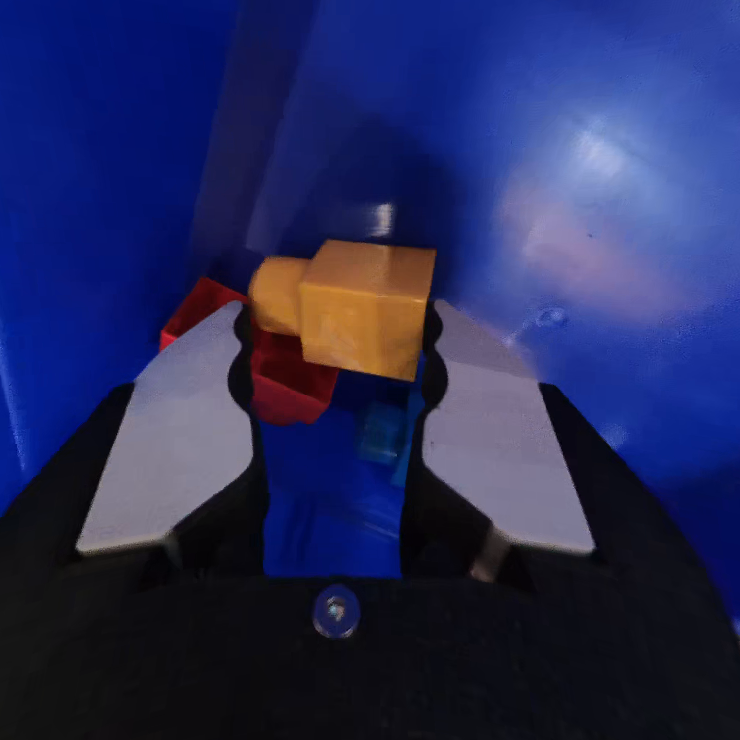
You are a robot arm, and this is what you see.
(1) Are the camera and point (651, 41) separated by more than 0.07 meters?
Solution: yes
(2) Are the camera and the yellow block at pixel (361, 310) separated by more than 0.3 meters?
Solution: no
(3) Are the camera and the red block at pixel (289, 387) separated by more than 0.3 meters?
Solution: no
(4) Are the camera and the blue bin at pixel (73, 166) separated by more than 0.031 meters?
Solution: yes
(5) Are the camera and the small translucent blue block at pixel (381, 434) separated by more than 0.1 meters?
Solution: yes
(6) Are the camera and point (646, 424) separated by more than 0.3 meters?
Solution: no
